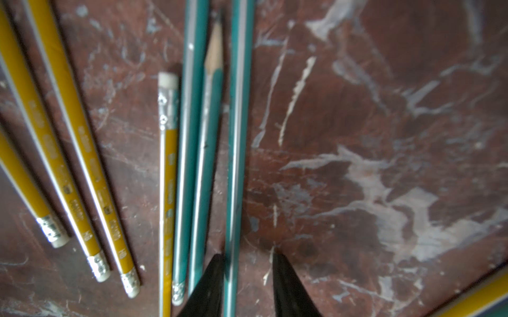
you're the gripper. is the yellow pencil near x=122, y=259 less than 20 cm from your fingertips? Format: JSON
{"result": true}
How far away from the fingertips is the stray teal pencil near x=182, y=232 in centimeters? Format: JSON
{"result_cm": 3.8}
